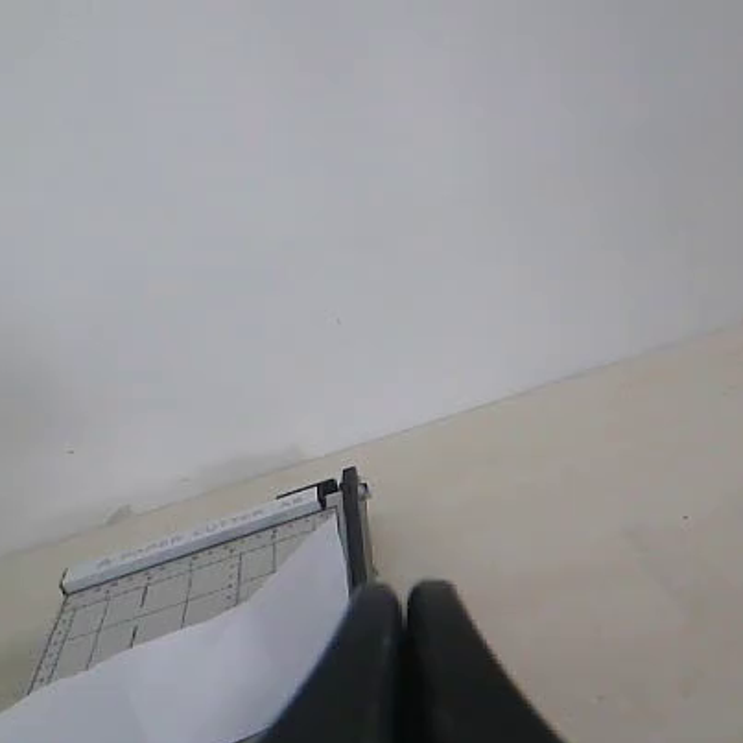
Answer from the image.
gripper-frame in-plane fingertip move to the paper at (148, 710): 11.6 cm left, 20.8 cm down
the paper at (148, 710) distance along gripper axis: 25.3 cm
